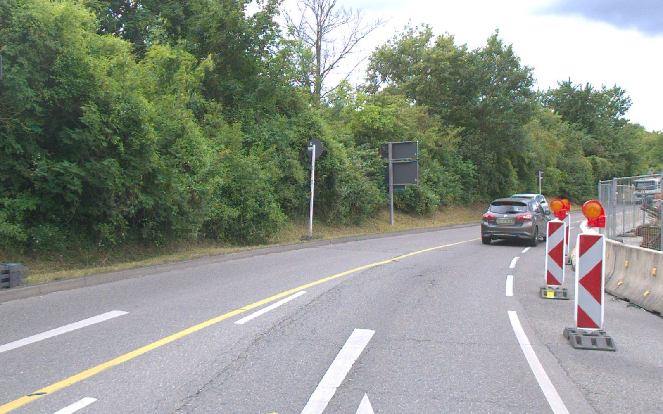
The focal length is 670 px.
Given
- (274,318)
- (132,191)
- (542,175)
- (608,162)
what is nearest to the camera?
(274,318)

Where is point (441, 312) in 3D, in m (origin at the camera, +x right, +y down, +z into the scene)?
(1.52, 1.38, 9.25)

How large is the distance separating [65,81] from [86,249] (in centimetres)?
348

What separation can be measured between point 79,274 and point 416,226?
19537 mm

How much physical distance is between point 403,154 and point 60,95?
767 inches

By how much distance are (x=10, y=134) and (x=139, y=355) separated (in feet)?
22.1

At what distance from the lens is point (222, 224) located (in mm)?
18103

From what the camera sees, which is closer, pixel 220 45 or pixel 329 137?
pixel 220 45

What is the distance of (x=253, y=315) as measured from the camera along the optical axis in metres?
8.59

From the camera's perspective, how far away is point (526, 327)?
8.35m

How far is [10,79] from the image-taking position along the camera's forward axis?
10820 mm

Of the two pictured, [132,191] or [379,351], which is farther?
[132,191]

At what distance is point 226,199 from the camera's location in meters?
18.2

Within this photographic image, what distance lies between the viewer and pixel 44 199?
12.4 metres

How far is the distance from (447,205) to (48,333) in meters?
32.3

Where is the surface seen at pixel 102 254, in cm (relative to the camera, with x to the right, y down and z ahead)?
(-469, 93, 1363)

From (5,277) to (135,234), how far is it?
19.8 feet

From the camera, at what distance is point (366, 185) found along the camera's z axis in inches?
1054

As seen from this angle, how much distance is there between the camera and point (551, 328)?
27.4 ft

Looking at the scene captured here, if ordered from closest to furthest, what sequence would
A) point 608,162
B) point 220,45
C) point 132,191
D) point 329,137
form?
1. point 132,191
2. point 220,45
3. point 329,137
4. point 608,162

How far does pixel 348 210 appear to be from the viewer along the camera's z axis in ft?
88.4

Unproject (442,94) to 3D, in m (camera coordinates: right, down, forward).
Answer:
(6.90, -6.69, 41.55)

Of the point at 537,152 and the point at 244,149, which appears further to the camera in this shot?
the point at 537,152
